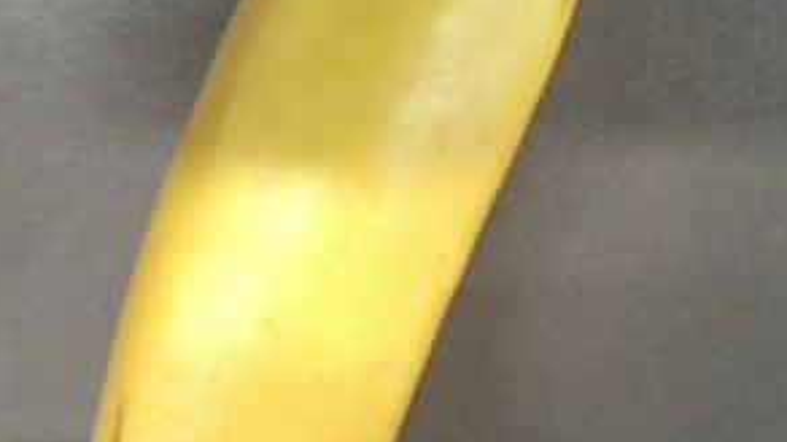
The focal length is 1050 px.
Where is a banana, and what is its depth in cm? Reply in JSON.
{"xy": [392, 41], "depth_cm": 11.2}
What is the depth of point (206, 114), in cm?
12.4
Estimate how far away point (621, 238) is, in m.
0.15
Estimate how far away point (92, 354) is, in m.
0.17
